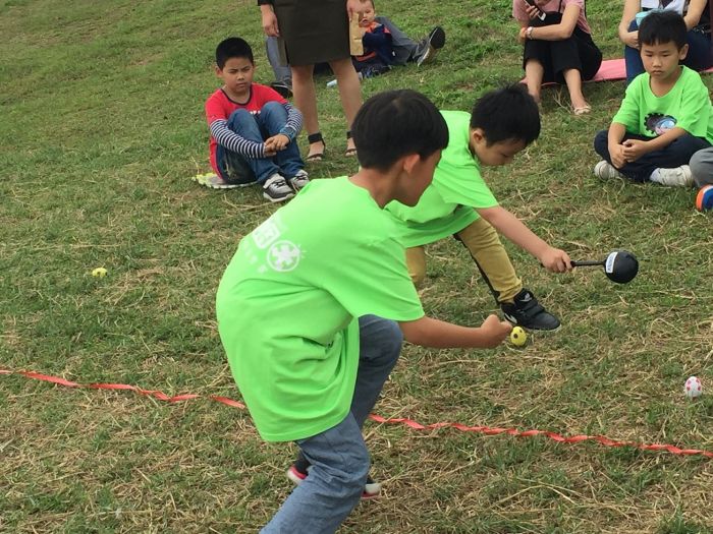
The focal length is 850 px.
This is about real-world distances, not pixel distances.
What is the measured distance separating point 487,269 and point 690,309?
86 centimetres

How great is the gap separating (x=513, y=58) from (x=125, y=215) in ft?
12.9

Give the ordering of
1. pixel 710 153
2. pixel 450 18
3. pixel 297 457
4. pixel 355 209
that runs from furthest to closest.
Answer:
pixel 450 18 → pixel 710 153 → pixel 297 457 → pixel 355 209

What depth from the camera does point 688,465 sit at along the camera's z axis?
271 cm

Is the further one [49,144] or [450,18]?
[450,18]

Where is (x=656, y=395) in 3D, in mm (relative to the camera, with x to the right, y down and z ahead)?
(1087, 465, 3062)

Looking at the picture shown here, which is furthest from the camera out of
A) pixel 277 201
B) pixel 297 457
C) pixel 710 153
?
pixel 277 201

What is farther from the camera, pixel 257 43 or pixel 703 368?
pixel 257 43

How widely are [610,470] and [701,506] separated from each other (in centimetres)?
30

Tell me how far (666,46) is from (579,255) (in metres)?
1.33

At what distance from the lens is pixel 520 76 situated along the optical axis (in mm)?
7016

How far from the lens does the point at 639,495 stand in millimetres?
2623

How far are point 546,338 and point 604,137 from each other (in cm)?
178

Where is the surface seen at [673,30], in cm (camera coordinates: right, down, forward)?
(170, -127, 454)

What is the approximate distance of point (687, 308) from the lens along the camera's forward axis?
3553mm

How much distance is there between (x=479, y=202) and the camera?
330 cm

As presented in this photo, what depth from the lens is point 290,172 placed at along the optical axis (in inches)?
224

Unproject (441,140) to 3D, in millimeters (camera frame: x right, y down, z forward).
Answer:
(227, -337, 2258)

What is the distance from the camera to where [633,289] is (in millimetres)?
3754

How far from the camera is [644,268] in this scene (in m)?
3.92

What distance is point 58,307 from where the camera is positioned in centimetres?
437

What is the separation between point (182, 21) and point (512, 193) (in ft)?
30.3

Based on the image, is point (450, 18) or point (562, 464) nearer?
point (562, 464)
